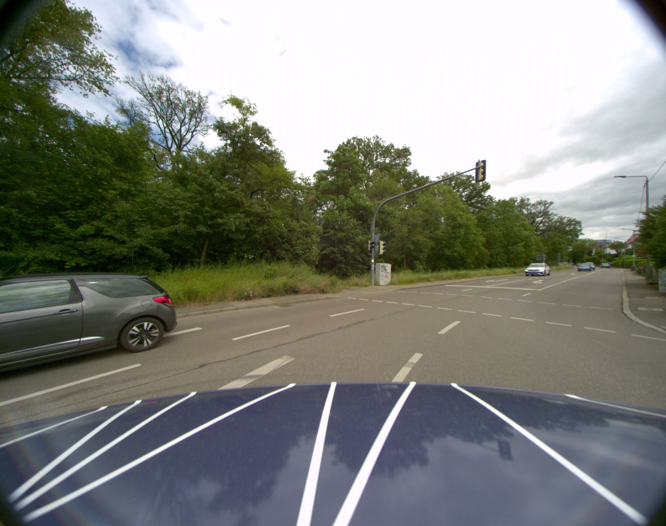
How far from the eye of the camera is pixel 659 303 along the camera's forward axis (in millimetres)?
9144

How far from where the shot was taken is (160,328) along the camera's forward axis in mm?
4454

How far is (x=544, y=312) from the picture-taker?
8.11 meters

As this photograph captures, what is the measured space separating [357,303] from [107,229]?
1078 centimetres

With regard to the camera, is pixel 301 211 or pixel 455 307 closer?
pixel 455 307

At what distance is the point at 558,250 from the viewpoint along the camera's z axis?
211 feet

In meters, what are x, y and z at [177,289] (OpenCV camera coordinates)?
(-6.04, 0.92, 9.02)

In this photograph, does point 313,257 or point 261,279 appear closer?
point 261,279

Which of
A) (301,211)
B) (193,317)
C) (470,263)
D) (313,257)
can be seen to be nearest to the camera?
(193,317)

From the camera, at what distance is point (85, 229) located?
8.89 metres

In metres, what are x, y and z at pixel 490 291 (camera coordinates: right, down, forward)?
(9.02, 1.52, 13.46)

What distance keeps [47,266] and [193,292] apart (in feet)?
19.5

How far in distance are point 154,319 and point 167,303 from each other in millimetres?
524

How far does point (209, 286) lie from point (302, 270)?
188 inches

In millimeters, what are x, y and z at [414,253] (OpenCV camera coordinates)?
(9512, -1422, 27612)

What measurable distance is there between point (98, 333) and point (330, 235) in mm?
15824

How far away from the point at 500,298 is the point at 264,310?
1065 centimetres

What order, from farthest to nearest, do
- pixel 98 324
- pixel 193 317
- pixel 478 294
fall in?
1. pixel 478 294
2. pixel 193 317
3. pixel 98 324

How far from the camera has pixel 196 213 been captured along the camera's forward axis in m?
11.5

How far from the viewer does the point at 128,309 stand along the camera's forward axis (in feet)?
13.4

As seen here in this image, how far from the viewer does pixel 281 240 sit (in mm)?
15241

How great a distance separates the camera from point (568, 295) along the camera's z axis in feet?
40.4
